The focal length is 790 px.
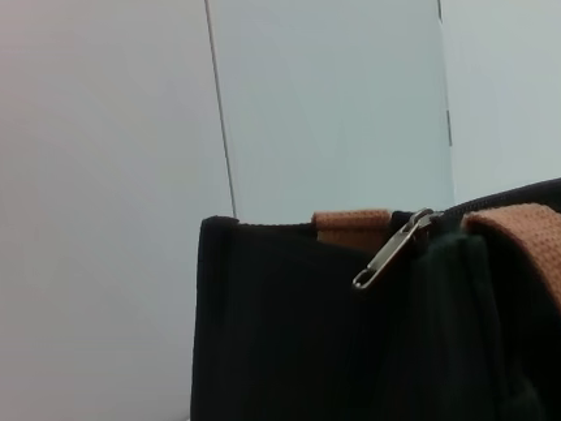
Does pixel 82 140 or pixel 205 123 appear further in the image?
pixel 205 123

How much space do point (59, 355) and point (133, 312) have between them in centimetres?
6.9

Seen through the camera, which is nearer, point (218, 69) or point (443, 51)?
point (218, 69)

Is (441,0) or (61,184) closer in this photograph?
(61,184)

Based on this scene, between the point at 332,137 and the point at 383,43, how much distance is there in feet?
0.472

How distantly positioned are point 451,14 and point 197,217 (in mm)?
473

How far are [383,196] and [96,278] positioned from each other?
0.392 meters

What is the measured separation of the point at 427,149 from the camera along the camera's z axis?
953 millimetres

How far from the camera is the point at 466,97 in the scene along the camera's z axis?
0.968 m

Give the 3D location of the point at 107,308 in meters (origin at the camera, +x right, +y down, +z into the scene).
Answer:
(-0.128, 0.073, 0.597)

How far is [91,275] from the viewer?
0.586 metres

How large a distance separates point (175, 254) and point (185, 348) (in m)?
0.079

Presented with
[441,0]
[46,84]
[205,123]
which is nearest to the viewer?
[46,84]

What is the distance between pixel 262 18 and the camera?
72.3 centimetres

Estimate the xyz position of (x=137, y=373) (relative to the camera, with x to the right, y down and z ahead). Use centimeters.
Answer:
(-11.1, 12.6, 62.0)

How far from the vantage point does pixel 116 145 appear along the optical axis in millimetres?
601

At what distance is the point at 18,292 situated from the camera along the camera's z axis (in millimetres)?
542

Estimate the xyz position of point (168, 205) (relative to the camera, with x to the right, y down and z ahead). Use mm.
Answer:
(-90, -4, 641)

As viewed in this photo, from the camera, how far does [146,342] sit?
0.626 m

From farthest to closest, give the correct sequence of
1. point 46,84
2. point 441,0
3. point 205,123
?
point 441,0, point 205,123, point 46,84

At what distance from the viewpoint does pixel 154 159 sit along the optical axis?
628mm

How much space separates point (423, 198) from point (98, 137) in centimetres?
47.6

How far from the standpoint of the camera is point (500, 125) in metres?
0.950
